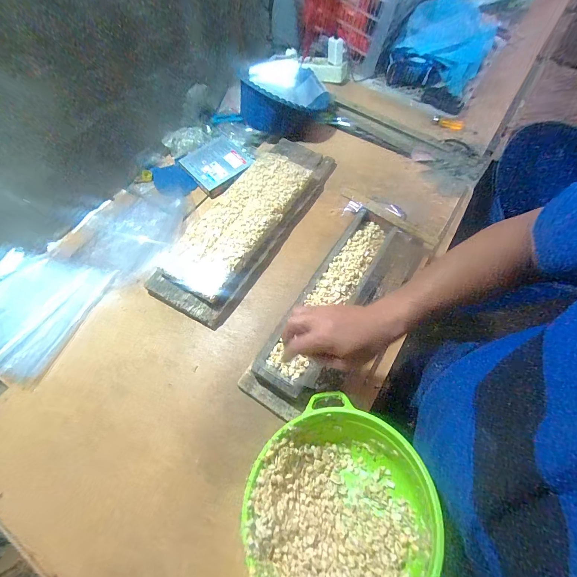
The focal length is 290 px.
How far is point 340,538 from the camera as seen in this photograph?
0.35 metres

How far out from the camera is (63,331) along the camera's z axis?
54.9cm

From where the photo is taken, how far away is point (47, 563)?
0.40 meters

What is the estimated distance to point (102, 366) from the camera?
52.0 cm

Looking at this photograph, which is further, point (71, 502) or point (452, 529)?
point (71, 502)

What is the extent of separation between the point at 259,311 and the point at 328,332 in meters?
0.24

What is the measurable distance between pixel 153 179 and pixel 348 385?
0.66m

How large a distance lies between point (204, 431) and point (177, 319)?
0.20 m

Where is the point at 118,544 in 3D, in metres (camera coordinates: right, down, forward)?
(-0.239, 0.359, 0.409)

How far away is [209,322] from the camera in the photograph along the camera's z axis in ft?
1.77

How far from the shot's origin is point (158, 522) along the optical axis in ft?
1.39

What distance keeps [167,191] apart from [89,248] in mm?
215

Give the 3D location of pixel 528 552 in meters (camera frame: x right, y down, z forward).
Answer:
(0.260, 0.286, 0.315)

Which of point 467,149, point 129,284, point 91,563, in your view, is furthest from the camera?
point 467,149

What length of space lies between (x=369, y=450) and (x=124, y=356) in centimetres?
44.1

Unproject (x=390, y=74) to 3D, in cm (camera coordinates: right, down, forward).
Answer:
(27.9, -58.6, 79.6)

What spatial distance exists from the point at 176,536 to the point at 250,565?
0.618ft

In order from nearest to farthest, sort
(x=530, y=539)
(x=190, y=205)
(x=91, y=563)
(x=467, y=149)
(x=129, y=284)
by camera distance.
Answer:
(x=530, y=539) < (x=91, y=563) < (x=129, y=284) < (x=190, y=205) < (x=467, y=149)

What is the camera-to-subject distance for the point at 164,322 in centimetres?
55.4

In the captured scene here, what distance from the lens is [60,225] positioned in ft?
2.10

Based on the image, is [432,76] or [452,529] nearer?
[452,529]

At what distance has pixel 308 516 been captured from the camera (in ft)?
1.21

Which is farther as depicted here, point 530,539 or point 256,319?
point 256,319
